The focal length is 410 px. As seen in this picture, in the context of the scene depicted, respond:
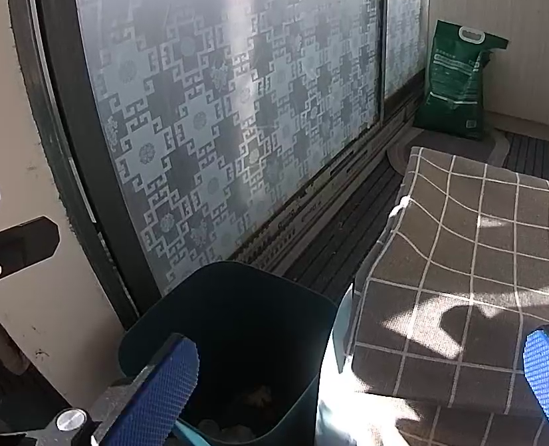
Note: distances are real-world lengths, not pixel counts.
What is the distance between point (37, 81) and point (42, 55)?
0.111 ft

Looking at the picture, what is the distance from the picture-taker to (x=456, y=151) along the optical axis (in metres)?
1.270

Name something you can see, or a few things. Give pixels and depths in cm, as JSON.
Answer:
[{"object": "grey checked cloth", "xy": [527, 272], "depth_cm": 25.2}]

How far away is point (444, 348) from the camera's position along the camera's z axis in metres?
0.210

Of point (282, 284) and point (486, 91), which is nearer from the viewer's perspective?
point (282, 284)

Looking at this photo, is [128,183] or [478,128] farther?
[478,128]

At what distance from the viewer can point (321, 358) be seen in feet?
1.781

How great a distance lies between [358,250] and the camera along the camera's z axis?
3.117 ft

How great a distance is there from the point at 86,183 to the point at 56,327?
6.84 inches

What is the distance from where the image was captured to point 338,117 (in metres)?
0.993

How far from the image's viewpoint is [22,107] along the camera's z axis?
0.334m

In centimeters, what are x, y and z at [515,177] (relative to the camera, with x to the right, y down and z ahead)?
(21.7, -4.2, 32.2)

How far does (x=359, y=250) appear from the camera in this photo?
94.5 centimetres

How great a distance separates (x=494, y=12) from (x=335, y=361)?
4.635ft

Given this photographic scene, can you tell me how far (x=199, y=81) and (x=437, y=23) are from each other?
1117mm

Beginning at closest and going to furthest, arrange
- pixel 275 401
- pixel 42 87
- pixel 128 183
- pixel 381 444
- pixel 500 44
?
pixel 381 444 < pixel 42 87 < pixel 128 183 < pixel 275 401 < pixel 500 44

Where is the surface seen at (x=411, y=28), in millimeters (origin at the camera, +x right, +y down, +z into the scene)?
(495, -748, 1362)

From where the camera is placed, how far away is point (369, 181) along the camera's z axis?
3.859ft
